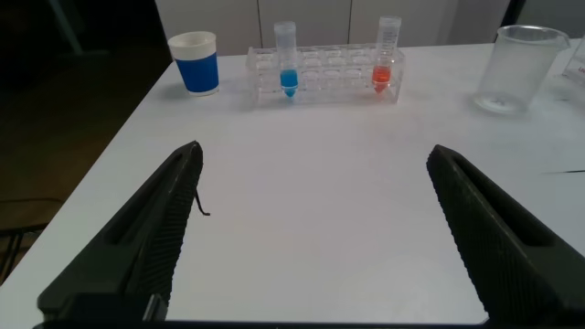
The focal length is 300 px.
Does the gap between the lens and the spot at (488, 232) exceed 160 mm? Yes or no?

no

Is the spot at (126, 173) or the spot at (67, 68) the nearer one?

spot at (126, 173)

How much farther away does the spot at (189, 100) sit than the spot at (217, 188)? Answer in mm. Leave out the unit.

167

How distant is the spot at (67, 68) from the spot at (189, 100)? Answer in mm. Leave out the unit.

2969

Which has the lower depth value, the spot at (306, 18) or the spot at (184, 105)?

spot at (184, 105)

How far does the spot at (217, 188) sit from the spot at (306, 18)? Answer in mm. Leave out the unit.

1140

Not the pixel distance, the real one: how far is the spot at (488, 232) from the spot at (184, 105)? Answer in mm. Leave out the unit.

495

